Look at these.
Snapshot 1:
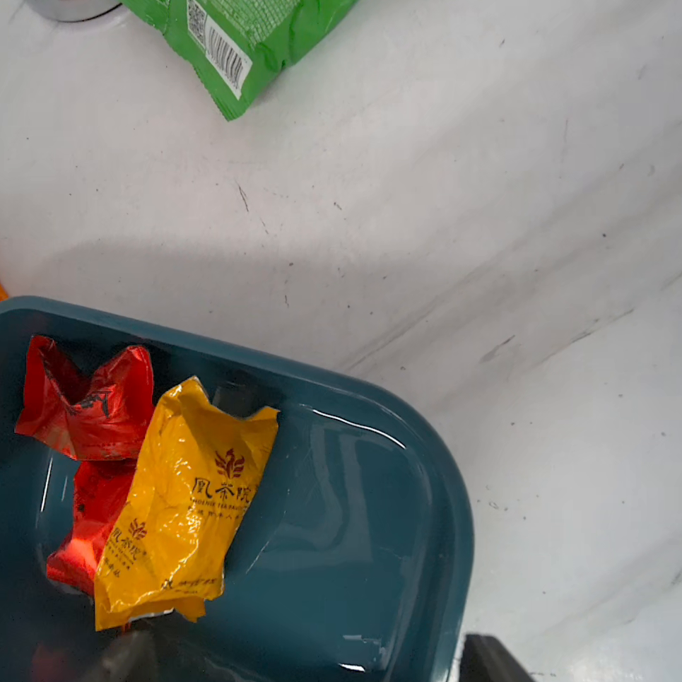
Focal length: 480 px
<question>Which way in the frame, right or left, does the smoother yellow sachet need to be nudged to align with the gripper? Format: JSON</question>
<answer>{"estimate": "right"}</answer>
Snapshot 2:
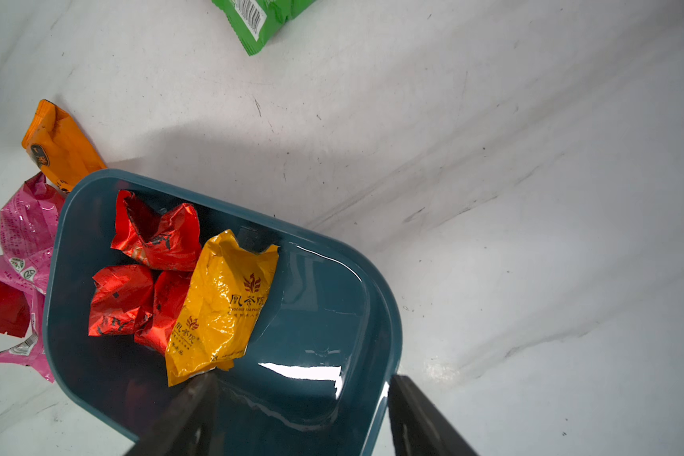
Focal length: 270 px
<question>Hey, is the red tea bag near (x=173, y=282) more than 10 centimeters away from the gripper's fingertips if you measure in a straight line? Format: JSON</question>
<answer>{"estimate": true}</answer>
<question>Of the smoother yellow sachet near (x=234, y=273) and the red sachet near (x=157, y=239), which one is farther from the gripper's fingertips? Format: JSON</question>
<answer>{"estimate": "red sachet"}</answer>
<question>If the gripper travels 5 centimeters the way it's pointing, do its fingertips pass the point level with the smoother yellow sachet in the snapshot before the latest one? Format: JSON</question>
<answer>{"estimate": false}</answer>
